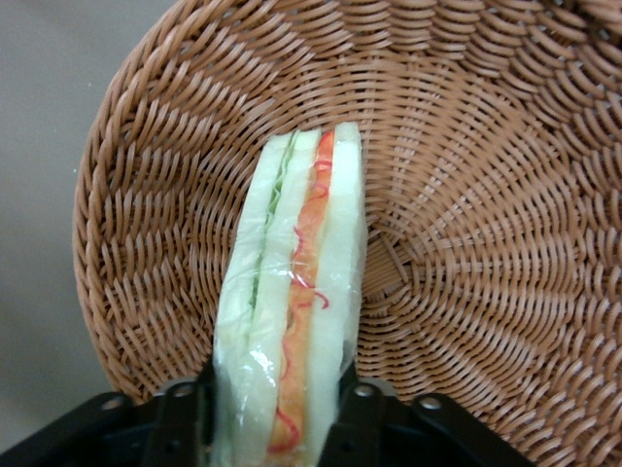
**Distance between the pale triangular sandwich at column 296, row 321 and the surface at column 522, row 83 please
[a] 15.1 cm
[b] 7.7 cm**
[a]

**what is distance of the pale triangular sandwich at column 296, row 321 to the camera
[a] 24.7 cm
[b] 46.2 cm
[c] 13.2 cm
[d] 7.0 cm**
[c]

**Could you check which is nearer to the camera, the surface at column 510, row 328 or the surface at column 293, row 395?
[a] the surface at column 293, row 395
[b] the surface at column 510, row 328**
[a]

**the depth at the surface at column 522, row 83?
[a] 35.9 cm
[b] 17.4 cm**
[b]

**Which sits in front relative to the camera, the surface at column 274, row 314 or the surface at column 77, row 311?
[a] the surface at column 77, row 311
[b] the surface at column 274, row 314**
[b]

